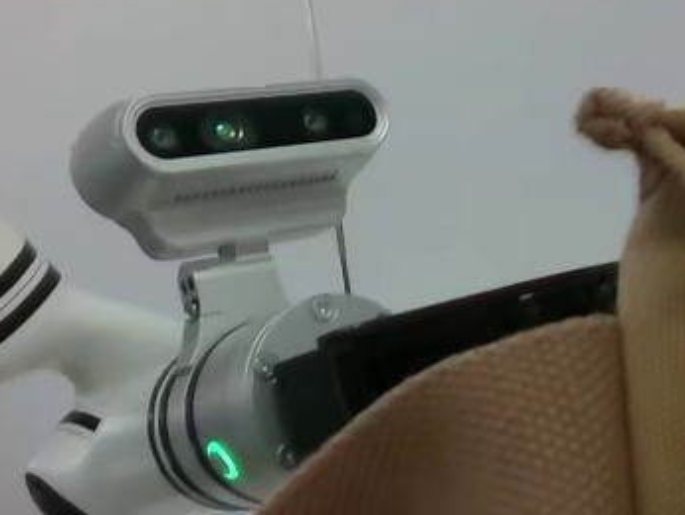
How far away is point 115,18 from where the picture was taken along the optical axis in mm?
795

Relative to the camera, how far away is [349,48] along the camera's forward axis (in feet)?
2.66

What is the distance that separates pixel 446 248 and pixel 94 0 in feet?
0.91

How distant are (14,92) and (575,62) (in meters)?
0.37

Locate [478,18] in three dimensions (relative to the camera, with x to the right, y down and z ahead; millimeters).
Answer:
(92, -161, 815)

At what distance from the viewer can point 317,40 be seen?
0.81 m

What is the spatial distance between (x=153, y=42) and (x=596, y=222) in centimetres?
32.3

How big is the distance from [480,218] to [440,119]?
0.242 feet

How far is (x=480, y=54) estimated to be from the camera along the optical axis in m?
0.82

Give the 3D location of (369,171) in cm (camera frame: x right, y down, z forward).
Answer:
(1.8, -5.9, 82.1)

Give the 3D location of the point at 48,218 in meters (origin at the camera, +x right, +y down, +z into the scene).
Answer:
(-0.188, -0.024, 0.805)

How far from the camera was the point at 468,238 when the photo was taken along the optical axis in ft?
2.73

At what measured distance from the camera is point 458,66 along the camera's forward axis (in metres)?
0.82

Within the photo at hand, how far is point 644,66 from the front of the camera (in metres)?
0.83

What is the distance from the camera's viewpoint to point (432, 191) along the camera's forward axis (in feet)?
2.71

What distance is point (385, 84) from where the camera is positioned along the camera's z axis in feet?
2.67

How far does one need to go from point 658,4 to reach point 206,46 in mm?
309
